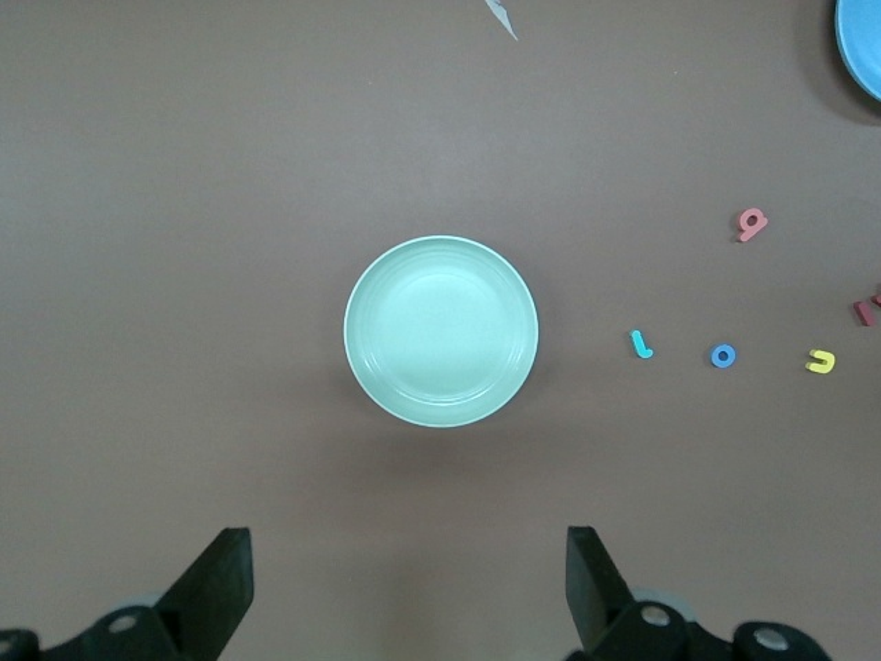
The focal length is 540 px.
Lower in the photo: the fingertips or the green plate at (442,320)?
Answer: the fingertips
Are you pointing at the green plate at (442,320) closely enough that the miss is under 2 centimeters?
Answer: no
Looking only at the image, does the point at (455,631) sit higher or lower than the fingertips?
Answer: lower
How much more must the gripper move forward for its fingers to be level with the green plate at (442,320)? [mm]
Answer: 403
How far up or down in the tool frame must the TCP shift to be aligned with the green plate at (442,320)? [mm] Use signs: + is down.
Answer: -44
